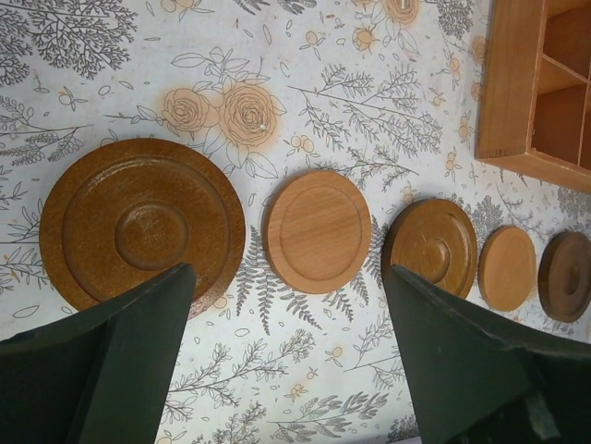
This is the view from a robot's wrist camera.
Compared with the jaws, is the grooved coaster at pixel 319,224 on the left or the right?
A) right
B) left
=> A
Which side of the fingers is the tan coaster at pixel 508,268 on, and how far over?
A) right 8.8 inches
B) left 8.8 inches
=> A
How far away along the pointing direction is the tan coaster at pixel 508,268 from the gripper fingertips?
A) 4.8 inches
B) 7.9 inches
C) 13.0 inches
D) 21.5 inches
=> A
How much further along its pointing direction must the tool tip go to reach the level of the grooved coaster at pixel 319,224?
A) 3.4 inches
B) 1.9 inches
C) 0.6 inches
D) 1.0 inches
=> A
